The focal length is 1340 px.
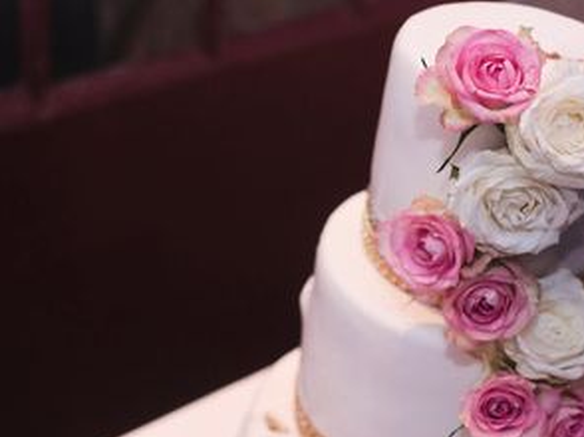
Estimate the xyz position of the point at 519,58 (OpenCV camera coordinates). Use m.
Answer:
(0.16, -0.11, 0.95)

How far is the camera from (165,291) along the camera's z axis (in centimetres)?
249

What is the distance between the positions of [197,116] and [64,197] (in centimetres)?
29

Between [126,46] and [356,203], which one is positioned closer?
[356,203]

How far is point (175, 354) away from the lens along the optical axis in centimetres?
259

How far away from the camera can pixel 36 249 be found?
2246 millimetres

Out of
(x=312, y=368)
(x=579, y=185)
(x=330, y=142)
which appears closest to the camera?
(x=579, y=185)

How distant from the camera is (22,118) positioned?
214cm

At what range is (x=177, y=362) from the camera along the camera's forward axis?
2.60 metres

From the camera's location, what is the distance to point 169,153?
7.75ft

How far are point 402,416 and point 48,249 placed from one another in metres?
1.32

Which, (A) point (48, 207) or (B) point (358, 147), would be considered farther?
(B) point (358, 147)

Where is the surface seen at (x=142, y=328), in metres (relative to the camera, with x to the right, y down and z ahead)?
(-0.28, 0.20, 2.50)

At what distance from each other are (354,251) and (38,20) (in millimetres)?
1189

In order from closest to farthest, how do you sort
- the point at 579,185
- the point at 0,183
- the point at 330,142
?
the point at 579,185 < the point at 0,183 < the point at 330,142

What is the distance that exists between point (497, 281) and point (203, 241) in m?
1.57

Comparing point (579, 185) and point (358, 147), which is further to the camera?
point (358, 147)

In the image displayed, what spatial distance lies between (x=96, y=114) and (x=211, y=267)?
17.7 inches

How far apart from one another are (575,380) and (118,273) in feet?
4.87

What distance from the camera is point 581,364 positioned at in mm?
975

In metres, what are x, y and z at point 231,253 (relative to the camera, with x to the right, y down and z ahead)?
(-0.12, 0.07, 2.57)

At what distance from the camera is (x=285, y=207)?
2.62m

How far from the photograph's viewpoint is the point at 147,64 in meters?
2.31
